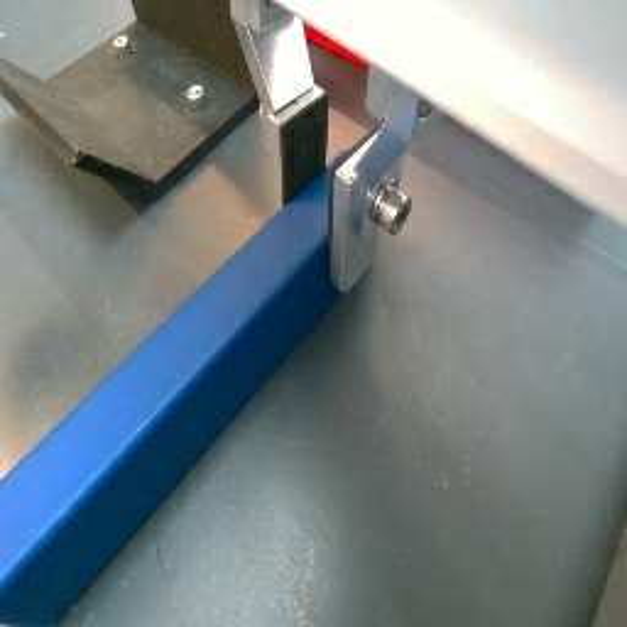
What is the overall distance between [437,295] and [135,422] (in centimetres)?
11.6

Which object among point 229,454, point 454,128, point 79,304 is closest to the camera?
point 229,454

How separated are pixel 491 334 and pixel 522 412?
0.082 feet

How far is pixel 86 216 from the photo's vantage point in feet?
0.625

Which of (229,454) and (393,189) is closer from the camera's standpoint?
(393,189)

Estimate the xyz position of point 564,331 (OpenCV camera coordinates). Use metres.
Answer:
(0.099, 0.005, 0.145)

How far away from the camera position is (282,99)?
0.426 ft

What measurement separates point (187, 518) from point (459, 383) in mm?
101

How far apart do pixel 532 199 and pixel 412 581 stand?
0.456 feet

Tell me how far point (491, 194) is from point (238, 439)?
0.463ft

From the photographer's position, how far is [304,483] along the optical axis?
0.417 ft

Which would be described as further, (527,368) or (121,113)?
(121,113)

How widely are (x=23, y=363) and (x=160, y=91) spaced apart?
0.135m

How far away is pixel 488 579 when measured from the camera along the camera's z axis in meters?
0.112

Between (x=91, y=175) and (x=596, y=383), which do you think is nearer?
(x=596, y=383)

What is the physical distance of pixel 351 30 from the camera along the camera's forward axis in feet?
0.240

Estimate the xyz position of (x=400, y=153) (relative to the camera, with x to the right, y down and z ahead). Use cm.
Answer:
(2.7, -3.4, 10.8)

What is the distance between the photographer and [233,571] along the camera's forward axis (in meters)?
0.117

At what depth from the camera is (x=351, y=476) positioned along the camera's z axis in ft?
0.417

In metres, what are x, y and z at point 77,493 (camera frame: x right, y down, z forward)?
(-0.059, 0.035, 0.097)

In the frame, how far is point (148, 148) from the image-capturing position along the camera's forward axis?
0.200 metres

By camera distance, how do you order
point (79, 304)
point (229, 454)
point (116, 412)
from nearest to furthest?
1. point (116, 412)
2. point (229, 454)
3. point (79, 304)

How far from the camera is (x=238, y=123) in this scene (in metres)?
0.214
